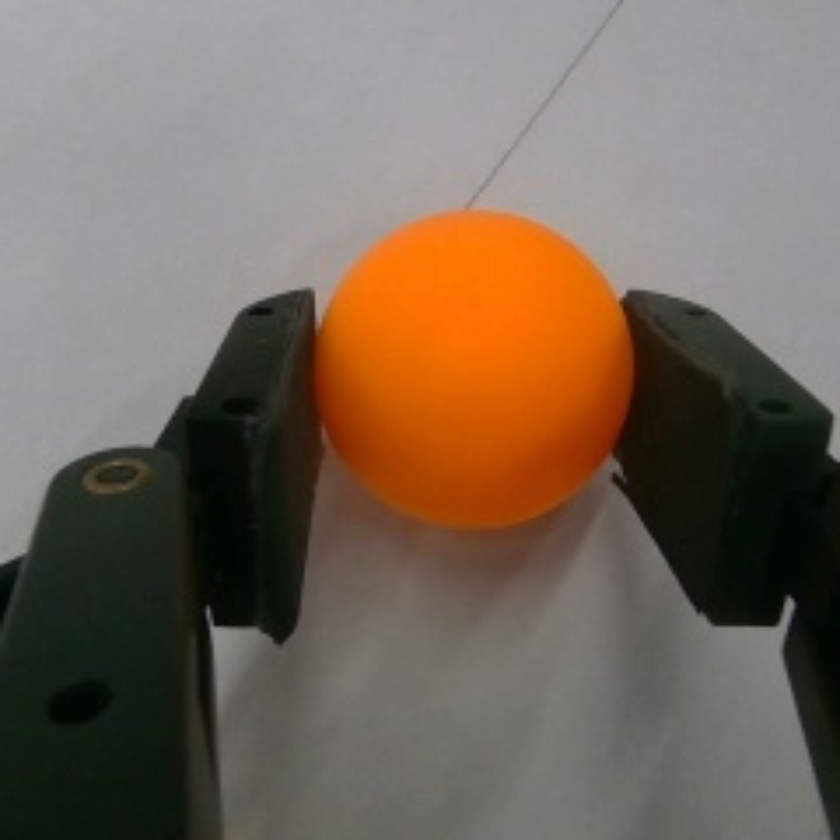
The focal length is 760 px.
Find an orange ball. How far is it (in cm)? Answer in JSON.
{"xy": [474, 341], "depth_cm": 8.8}
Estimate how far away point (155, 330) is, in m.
0.117
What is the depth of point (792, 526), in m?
0.080
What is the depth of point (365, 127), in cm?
13.1
